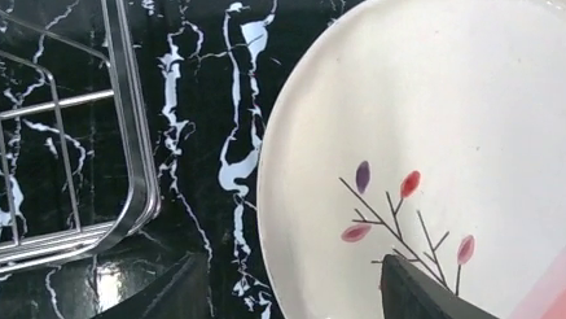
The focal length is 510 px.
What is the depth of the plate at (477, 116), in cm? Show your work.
True span ≈ 15.2 cm
Edges: (361, 5), (550, 306)
Span in pixels = √((550 - 361)² + (306 - 5)²) = 355 px
Depth = focal length · true span / span in pixels = 510 · 15.2 / 355 = 21.8 cm
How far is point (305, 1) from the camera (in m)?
0.277
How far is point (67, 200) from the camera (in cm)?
26.7
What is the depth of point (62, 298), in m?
0.262
